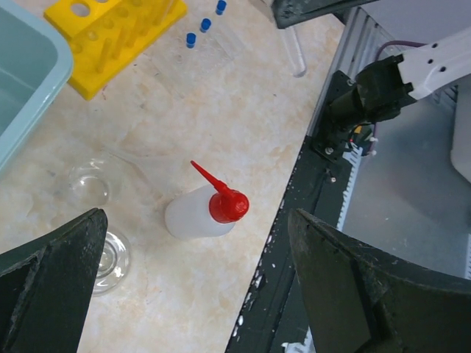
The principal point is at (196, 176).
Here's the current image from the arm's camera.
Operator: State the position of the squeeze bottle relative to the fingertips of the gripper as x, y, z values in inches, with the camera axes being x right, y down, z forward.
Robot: (0.4, 0.7, 7.3)
